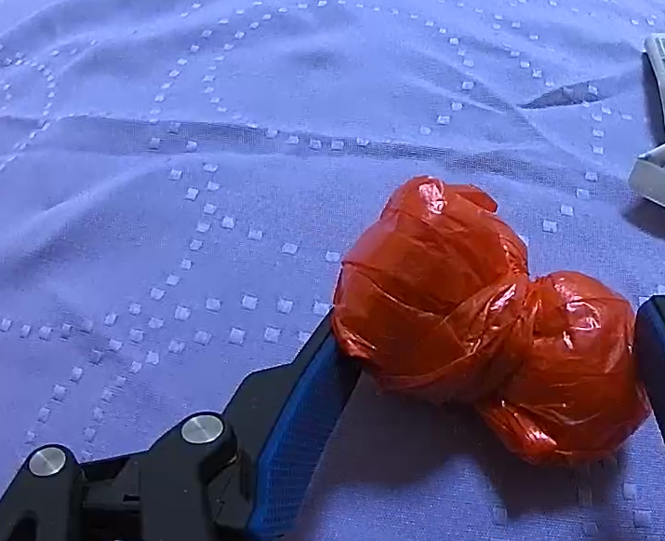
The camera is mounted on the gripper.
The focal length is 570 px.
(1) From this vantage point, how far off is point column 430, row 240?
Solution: About 4.2 in.
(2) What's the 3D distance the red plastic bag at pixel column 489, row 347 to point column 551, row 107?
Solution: About 4.6 in.
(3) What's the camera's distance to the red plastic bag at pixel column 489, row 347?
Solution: About 4.1 in.
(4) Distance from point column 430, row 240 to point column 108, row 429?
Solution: About 3.7 in.
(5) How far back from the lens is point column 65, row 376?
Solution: About 5.6 in.
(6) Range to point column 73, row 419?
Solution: About 5.4 in.
